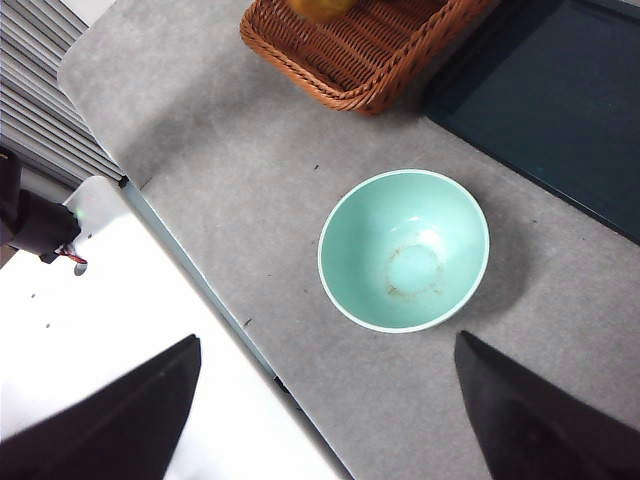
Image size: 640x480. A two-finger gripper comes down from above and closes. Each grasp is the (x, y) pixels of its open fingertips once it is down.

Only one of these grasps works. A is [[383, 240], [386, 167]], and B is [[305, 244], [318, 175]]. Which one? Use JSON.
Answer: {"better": "A", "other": "misses"}

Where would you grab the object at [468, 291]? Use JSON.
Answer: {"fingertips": [[312, 302], [393, 284]]}

